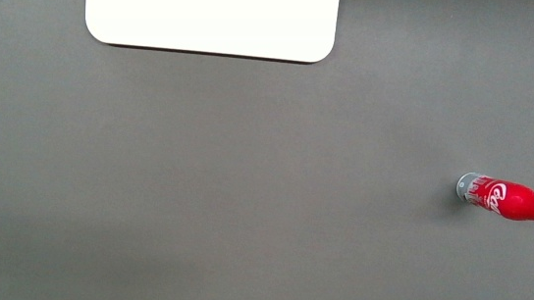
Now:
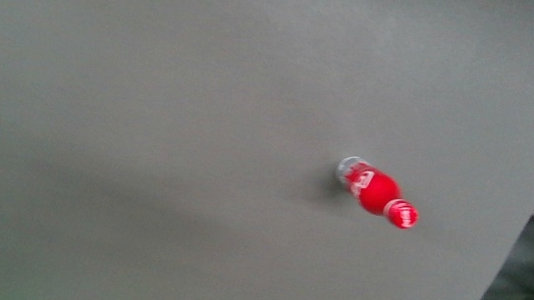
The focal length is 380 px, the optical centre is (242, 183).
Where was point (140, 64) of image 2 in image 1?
[276, 133]
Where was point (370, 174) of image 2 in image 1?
[502, 186]
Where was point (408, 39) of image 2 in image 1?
[497, 64]
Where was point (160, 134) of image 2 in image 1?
[300, 189]
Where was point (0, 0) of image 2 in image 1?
[157, 108]
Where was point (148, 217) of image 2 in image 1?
[299, 262]
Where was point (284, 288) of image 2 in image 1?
out of view
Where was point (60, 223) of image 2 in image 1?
[223, 282]
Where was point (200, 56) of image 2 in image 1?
[324, 116]
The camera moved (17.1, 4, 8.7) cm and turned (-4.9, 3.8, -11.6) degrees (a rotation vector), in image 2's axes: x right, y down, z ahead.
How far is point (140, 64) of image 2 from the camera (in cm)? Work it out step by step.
Same point in image 1: (276, 133)
Lens distortion: small
Without the rotation = (276, 133) rotated by (4.9, -3.8, 11.6) degrees = (264, 105)
Shift in x = 264 − 140 = 124 px
Pixels from centre = 264 − 242 = 22 px
Depth = (focal length × move right − pixels from centre × move ahead) ÷ shift = (380 × 17.1 − 22 × 8.7) ÷ 124 = (6498 − 191.4) ÷ 124 = 6306.6 ÷ 124 = 50.9 cm
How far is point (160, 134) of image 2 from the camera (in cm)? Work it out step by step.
Same point in image 1: (300, 189)
Lens distortion: small
Without the rotation = (300, 189) rotated by (4.9, -3.8, 11.6) degrees = (276, 166)
Shift in x = 276 − 160 = 116 px
Pixels from centre = 276 − 242 = 34 px
Depth = (focal length × move right − pixels from centre × move ahead) ÷ shift = (380 × 17.1 − 34 × 8.7) ÷ 116 = (6498 − 295.8) ÷ 116 = 6202.2 ÷ 116 = 53.5 cm
